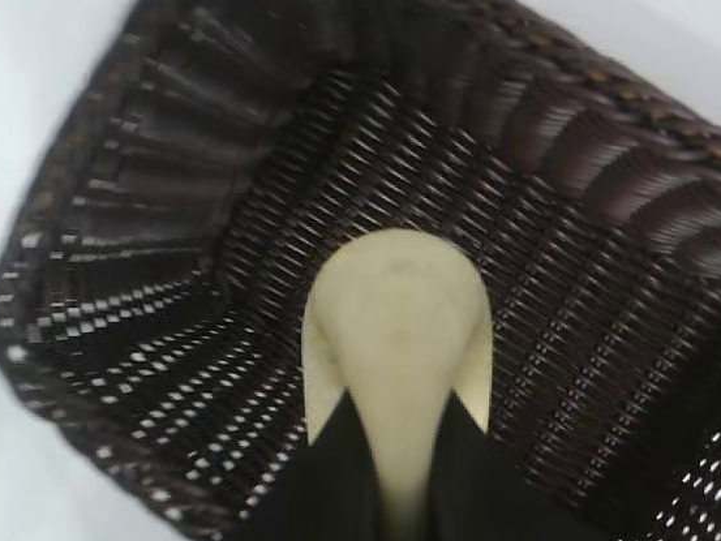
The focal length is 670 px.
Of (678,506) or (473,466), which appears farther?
(678,506)

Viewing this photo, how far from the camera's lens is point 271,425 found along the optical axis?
260 millimetres

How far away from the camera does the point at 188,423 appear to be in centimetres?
24.1

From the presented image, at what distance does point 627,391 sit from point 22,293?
0.781 ft

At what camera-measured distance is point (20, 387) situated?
0.232m

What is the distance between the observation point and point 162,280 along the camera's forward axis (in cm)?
28.2

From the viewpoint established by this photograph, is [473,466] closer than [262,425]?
Yes

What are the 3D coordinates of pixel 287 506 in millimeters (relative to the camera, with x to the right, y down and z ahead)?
(-8, 27, 77)

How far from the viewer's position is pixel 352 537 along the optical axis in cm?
7.0

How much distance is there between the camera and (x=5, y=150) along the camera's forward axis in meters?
0.313

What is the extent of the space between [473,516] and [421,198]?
224 mm

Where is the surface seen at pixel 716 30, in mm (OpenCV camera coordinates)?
(153, -104, 283)

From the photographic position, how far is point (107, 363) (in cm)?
24.5

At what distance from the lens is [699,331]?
28.0cm

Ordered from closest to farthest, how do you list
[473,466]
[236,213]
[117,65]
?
[473,466], [117,65], [236,213]

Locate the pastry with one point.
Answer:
(399, 326)

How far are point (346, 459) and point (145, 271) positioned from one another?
0.205m

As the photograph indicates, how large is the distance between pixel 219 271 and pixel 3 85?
0.132 m
